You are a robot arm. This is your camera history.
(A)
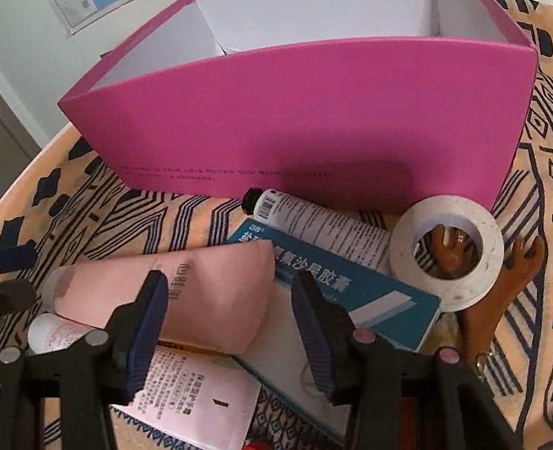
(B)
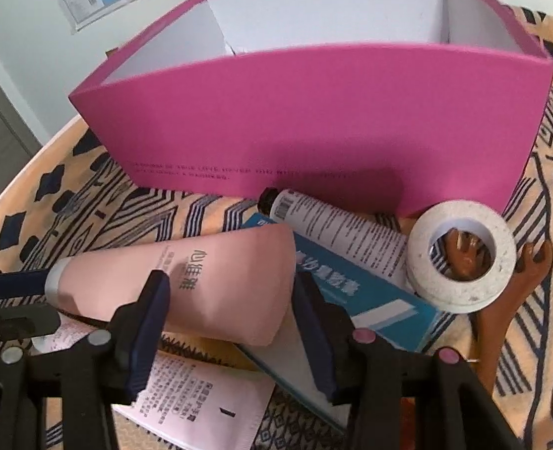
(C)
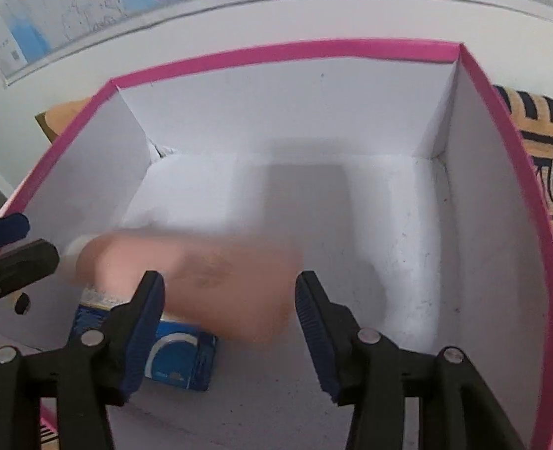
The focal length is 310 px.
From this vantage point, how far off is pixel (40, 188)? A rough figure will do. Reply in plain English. Maybe 18 cm.
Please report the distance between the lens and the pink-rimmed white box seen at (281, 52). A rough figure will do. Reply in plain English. Roughly 19 cm.
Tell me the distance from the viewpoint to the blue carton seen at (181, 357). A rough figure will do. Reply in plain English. Roughly 16 cm.
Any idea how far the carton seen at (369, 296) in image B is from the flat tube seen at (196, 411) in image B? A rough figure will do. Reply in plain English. About 9 cm apart.
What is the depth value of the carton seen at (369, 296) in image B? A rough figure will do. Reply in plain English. It's about 13 cm away.
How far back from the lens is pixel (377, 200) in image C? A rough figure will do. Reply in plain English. Roughly 22 cm.
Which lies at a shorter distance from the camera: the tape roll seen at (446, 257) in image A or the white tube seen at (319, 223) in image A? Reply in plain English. That would be the tape roll.
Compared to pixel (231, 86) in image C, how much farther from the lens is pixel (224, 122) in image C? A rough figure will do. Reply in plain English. 3 cm more distance.
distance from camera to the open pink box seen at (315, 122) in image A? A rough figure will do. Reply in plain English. 13 cm or so.
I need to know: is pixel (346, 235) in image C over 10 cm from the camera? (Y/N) Y
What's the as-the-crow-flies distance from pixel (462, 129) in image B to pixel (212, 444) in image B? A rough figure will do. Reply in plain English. Somewhere around 17 cm.
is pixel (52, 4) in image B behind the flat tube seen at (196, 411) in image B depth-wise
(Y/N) Y
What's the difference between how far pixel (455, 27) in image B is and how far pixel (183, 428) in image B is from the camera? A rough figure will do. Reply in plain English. Around 11 cm, I think.
